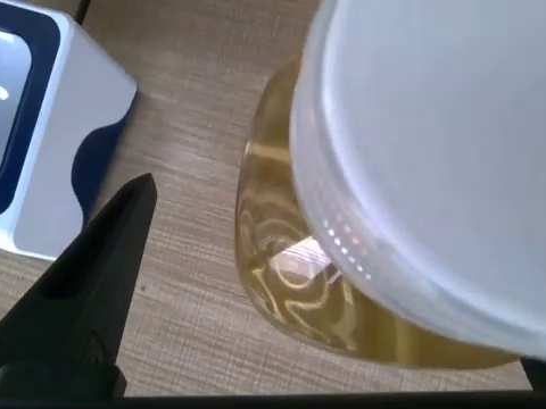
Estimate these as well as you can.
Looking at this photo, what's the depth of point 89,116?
0.196 m

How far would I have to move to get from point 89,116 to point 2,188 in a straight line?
0.056 m

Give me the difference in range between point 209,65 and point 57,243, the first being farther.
0.050 m

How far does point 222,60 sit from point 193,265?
0.134 m

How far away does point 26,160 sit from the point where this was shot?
0.168 m

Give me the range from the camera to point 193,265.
0.216 m

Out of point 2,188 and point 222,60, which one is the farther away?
point 222,60

